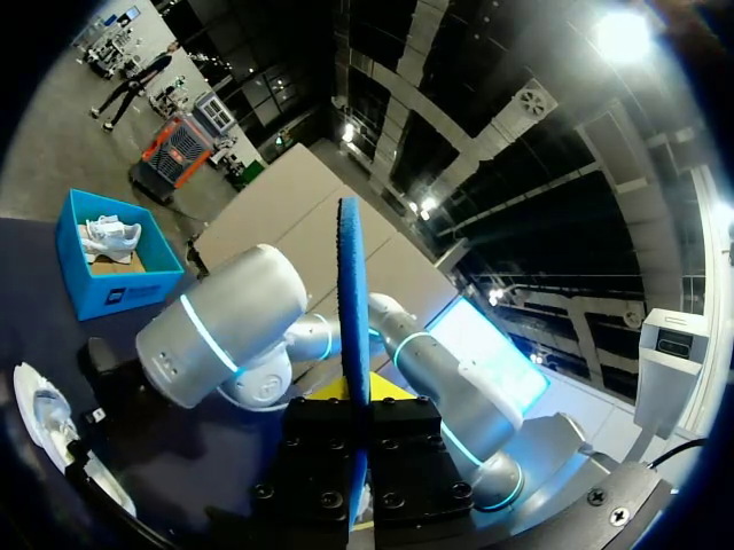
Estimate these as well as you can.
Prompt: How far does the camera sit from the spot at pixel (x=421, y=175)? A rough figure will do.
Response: Estimated at 6.90 m.

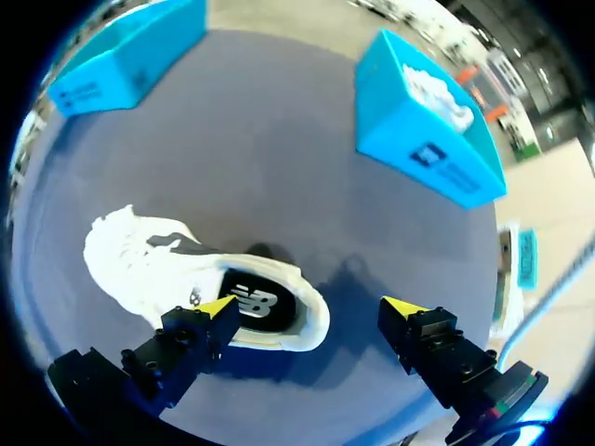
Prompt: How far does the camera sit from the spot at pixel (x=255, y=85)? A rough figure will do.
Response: Estimated at 0.27 m.

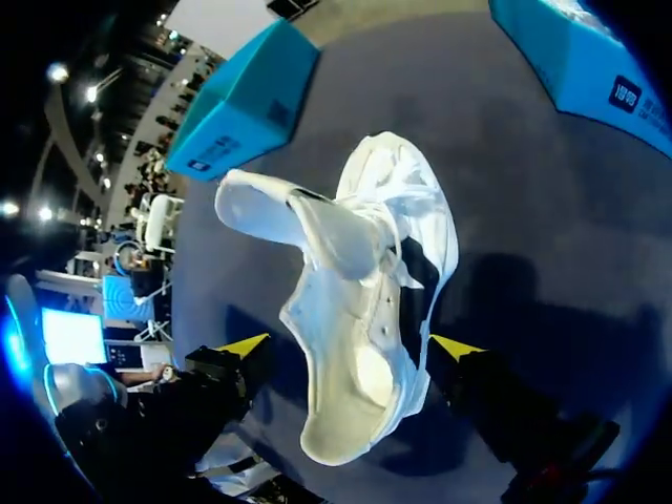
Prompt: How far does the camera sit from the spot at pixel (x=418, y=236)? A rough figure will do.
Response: Estimated at 0.16 m.

